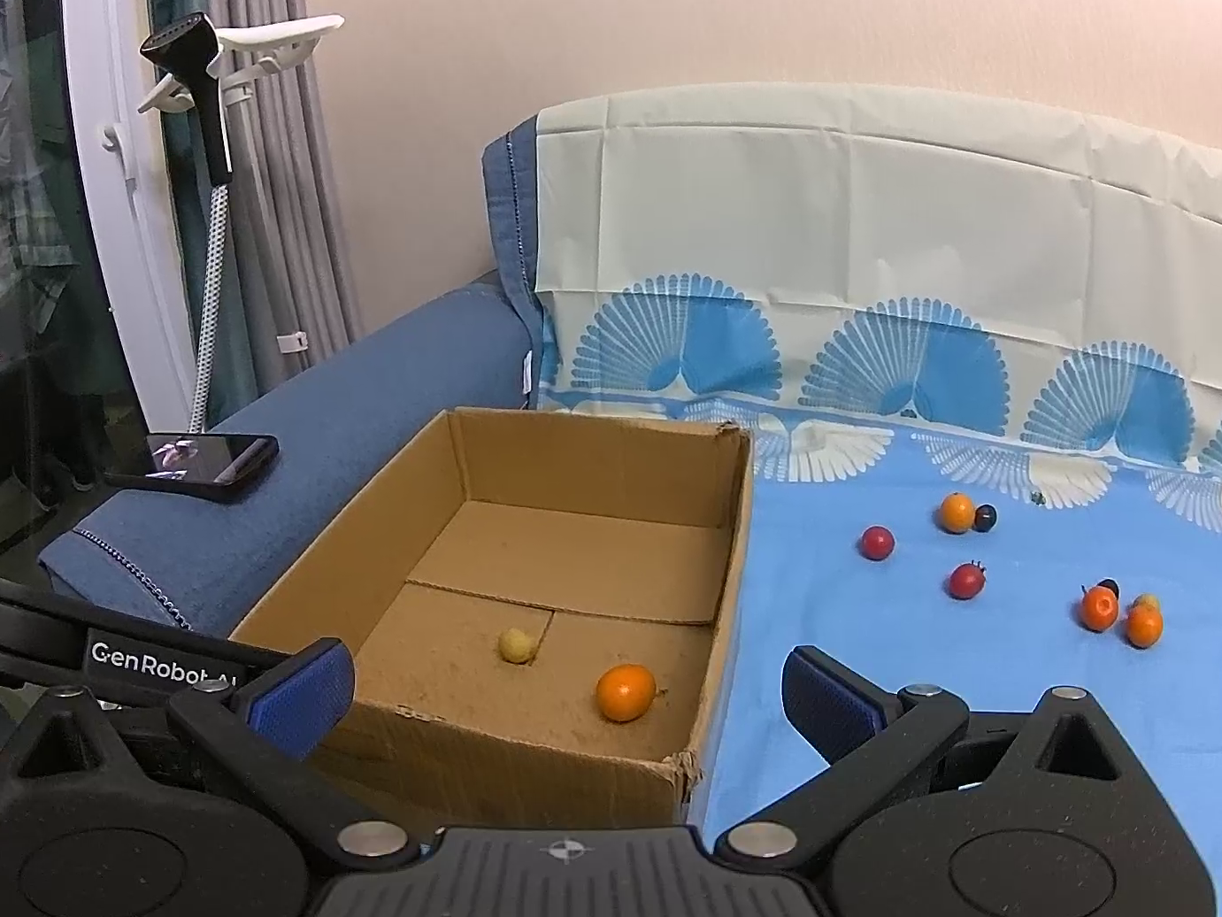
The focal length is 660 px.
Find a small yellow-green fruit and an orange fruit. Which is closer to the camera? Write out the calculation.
Small yellow-green fruit: pixel (515, 644), depth ≈ 47.6 cm
Orange fruit: pixel (626, 693), depth ≈ 40.8 cm
Comparison: 40.8 < 47.6
Closer: orange fruit
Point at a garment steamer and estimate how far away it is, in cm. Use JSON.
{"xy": [208, 97], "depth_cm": 70.0}
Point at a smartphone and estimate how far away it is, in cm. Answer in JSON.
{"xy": [192, 466], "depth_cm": 47.0}
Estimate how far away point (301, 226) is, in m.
1.042
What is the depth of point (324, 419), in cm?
57.5
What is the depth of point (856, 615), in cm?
51.7
